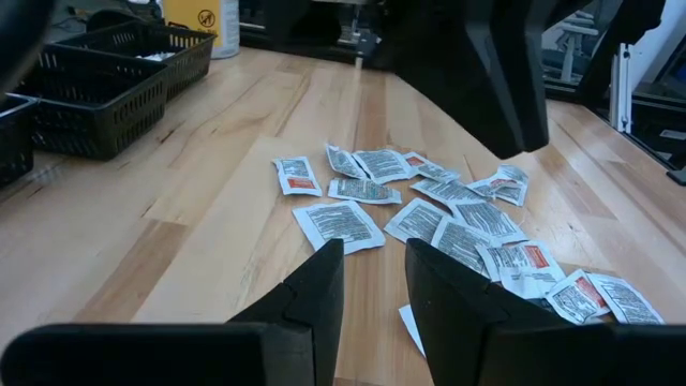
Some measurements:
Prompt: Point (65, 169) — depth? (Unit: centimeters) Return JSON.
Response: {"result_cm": 26.7}

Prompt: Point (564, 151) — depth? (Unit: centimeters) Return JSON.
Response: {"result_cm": 43.5}

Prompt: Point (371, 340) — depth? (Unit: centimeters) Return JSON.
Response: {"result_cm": 18.7}

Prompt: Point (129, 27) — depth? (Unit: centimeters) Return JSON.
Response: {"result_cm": 44.0}

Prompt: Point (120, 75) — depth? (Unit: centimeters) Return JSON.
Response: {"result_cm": 33.3}

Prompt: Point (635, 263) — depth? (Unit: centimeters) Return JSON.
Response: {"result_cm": 27.3}

